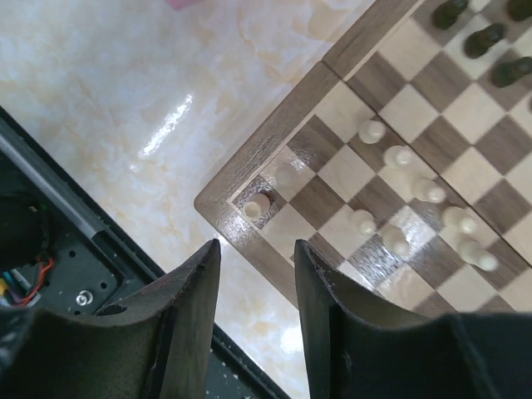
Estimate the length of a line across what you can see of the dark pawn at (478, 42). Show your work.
True size ~ 2.7 cm
Endpoints: (465, 53), (502, 24)
Apparent size = sqrt((502 - 465)**2 + (53 - 24)**2) = 47 px
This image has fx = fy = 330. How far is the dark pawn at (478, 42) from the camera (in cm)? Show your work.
Depth = focal length * true size / apparent size = 330 * 2.7 / 47 = 19.0 cm
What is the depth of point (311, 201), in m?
0.241
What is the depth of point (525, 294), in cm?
22.9
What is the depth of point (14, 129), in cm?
29.2
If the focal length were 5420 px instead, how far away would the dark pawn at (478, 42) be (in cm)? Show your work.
Depth = focal length * true size / apparent size = 5420 * 2.7 / 47 = 311.4 cm
